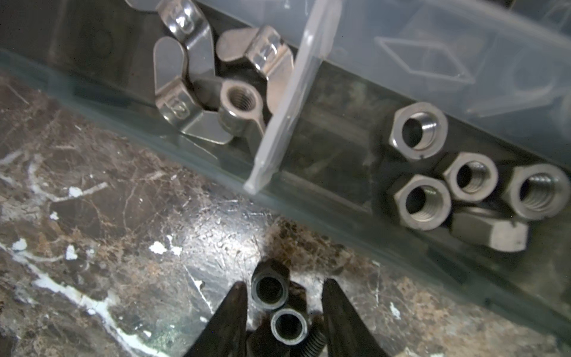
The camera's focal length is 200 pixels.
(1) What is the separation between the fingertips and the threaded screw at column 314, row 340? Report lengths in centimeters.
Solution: About 4.3 centimeters.
